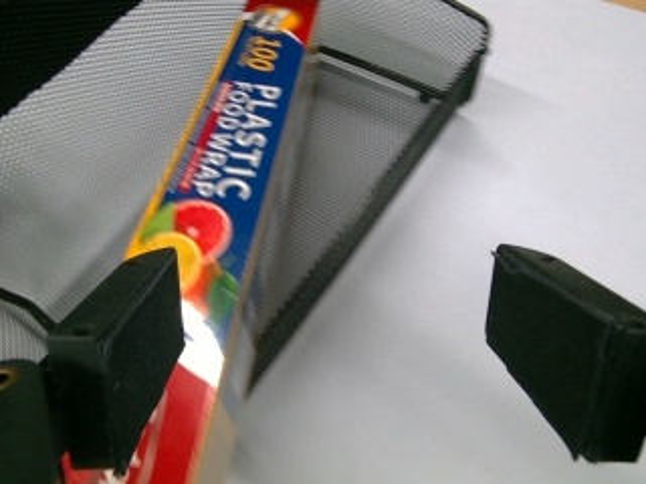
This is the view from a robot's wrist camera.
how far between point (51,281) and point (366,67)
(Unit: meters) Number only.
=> 0.287
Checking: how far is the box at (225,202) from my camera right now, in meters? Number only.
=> 0.187
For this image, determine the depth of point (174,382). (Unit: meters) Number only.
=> 0.145
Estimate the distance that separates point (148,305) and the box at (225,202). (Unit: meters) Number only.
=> 0.114
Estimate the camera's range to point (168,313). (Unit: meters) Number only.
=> 0.086
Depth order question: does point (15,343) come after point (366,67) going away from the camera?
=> no
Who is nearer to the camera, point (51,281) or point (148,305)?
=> point (148,305)
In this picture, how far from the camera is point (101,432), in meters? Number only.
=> 0.065
